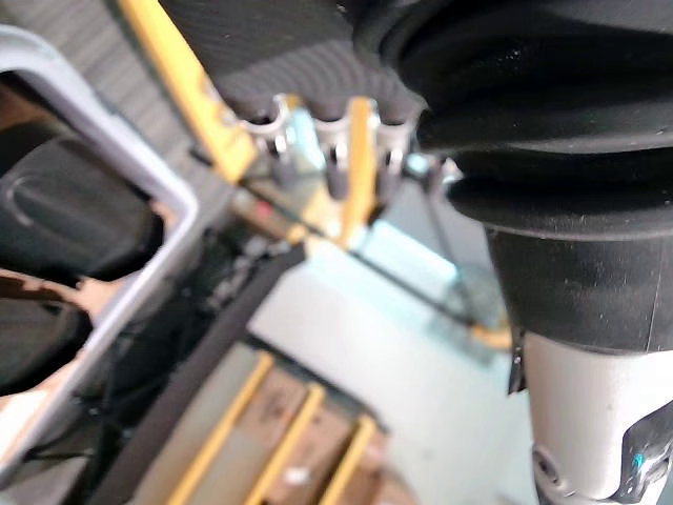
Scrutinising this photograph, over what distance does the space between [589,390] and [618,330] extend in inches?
0.85

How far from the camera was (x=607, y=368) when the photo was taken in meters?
0.077

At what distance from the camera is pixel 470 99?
61mm

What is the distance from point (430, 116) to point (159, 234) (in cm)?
52.3

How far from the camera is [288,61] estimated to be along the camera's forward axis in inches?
3.26

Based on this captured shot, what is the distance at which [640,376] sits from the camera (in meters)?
0.075

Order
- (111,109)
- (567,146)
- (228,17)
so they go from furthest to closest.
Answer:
(111,109) > (228,17) > (567,146)

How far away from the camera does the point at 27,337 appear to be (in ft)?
1.216

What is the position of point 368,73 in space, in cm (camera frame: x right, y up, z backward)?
(0.5, 5.0, -8.3)

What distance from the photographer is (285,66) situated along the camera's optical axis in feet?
0.278

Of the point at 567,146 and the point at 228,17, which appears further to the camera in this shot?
the point at 228,17

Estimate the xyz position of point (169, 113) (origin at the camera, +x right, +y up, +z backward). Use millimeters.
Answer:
(-601, 505, -1074)

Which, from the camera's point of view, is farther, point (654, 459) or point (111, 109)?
point (111, 109)

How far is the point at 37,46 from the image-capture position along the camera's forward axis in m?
0.262

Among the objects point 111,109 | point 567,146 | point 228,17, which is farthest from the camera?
point 111,109

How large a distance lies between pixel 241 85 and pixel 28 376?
1.741ft

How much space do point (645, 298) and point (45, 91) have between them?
43.8cm

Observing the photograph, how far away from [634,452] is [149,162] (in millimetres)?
552

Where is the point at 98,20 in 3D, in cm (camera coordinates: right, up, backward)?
(-56.8, 55.0, -71.3)

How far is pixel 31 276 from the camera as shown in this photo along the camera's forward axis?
34.5 cm

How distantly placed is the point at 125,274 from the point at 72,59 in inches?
23.89

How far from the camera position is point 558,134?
2.03 inches

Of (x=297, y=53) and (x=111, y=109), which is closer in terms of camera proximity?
(x=297, y=53)
